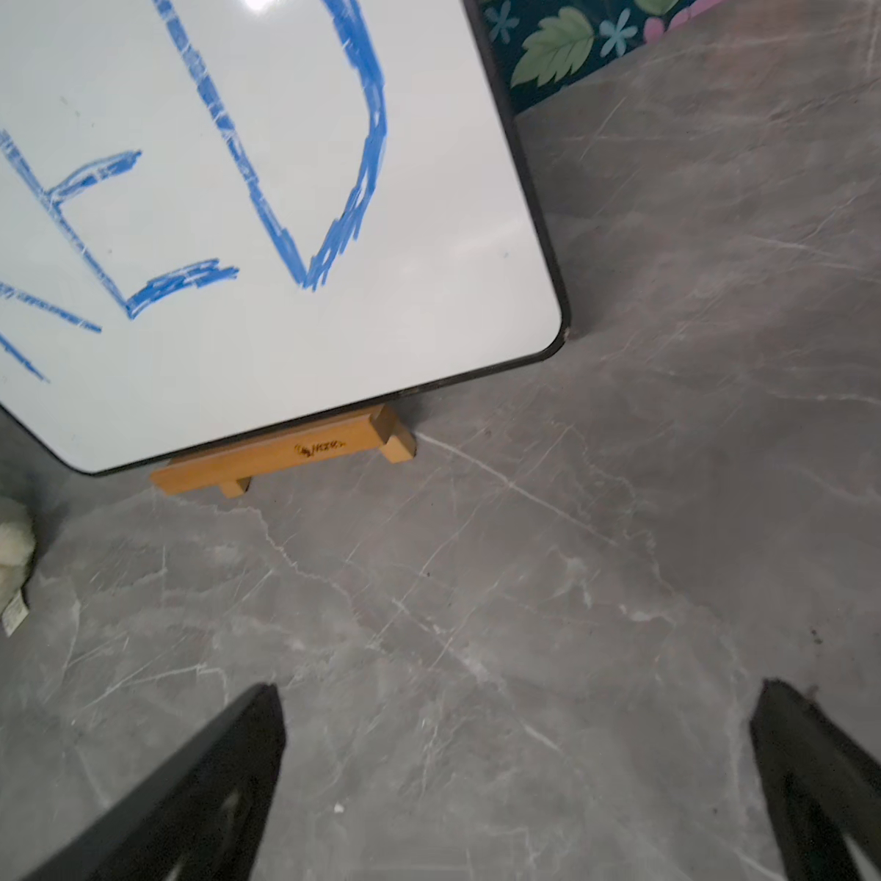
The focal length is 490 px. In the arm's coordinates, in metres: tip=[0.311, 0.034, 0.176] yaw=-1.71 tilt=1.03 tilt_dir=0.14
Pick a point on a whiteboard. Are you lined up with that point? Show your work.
Whiteboard: pixel (425, 305)
Where the gripper would land if it went straight down: (653, 720)
Gap right in the image ≈ -0.078 m
Gap up in the image ≈ 0.179 m
Image right, in the arm's axes = (cos(yaw), sin(yaw)) = (cos(-1.71), sin(-1.71)) = (-0.139, -0.990)
Image up, in the arm's axes = (-sin(yaw), cos(yaw)) = (0.990, -0.139)
Move = gap right × image right + gap up × image up = -0.078 × (-0.139, -0.990) + 0.179 × (0.990, -0.139) = (0.188, 0.052) m
Target = tip + move = (0.311, 0.034) + (0.188, 0.052) = (0.499, 0.086) m
Length of the move = √(0.188² + 0.052²) = 0.195 m
Lined up (within 0.02 m)? 0.195 ≥ 0.02, so no
